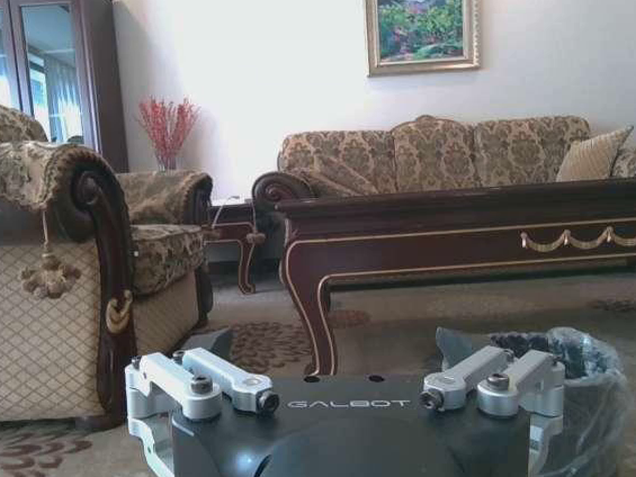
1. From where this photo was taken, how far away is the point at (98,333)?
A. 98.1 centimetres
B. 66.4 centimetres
A. 98.1 centimetres
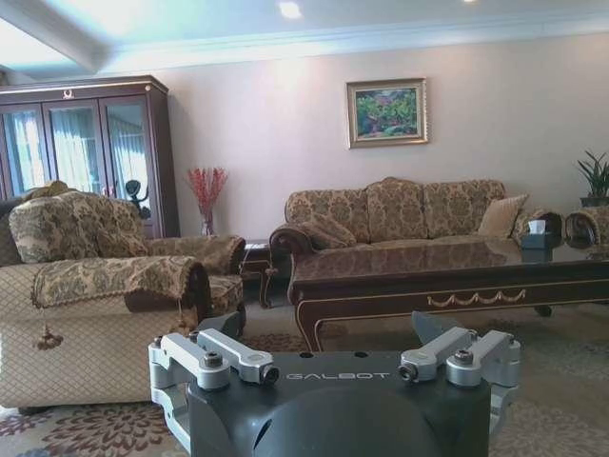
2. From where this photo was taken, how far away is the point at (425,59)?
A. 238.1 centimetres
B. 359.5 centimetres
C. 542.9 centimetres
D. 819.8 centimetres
B. 359.5 centimetres
